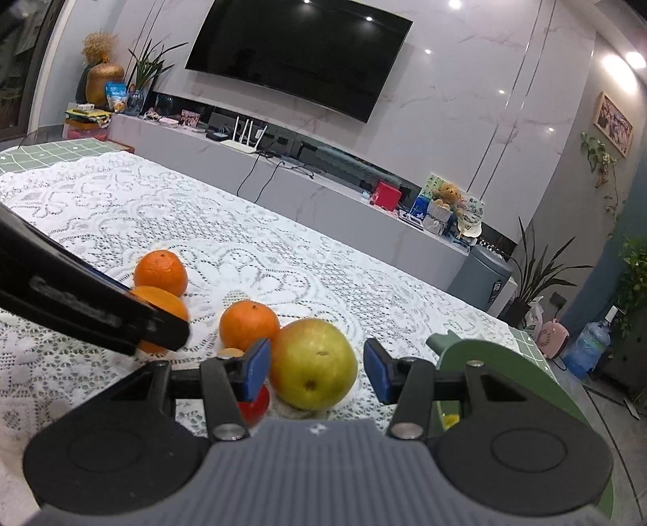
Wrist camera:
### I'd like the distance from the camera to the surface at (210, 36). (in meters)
1.379 m

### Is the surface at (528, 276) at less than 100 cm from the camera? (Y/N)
N

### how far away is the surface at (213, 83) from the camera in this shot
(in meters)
1.597 m

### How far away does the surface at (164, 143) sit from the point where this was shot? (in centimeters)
154.7 cm

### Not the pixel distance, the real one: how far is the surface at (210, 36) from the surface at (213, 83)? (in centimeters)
33.7 cm

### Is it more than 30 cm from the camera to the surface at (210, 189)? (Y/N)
Y

